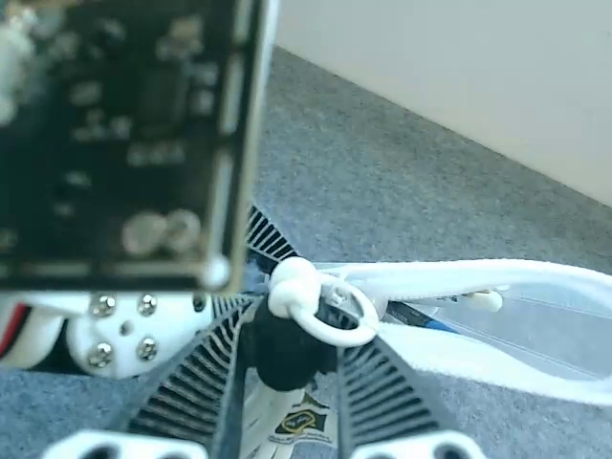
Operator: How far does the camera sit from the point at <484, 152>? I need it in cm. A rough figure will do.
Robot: 51 centimeters
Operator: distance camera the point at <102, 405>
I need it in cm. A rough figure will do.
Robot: 25 centimeters
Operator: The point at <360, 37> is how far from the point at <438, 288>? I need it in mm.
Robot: 450 millimeters
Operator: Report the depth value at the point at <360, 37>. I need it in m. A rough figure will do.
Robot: 0.50 meters
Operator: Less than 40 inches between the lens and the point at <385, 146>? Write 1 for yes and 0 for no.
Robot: 1
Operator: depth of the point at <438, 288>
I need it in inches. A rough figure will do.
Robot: 5 inches
